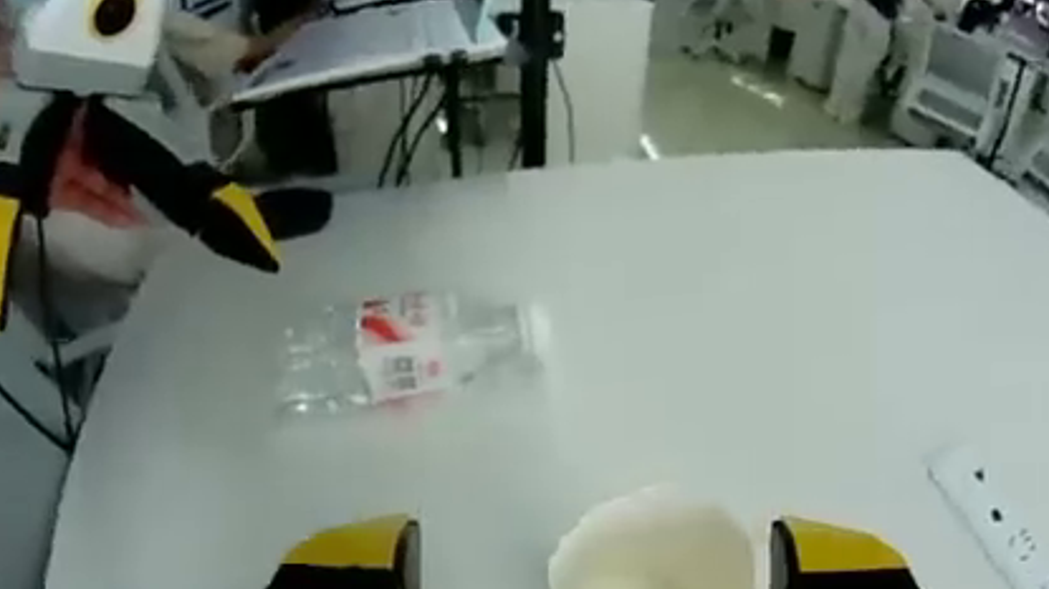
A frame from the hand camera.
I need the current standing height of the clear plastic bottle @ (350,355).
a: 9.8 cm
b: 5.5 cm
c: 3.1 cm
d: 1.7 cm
b: 5.5 cm
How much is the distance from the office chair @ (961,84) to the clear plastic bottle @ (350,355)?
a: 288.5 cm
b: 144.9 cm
a: 288.5 cm
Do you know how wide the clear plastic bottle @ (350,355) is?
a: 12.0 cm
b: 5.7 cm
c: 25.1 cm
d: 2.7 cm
b: 5.7 cm
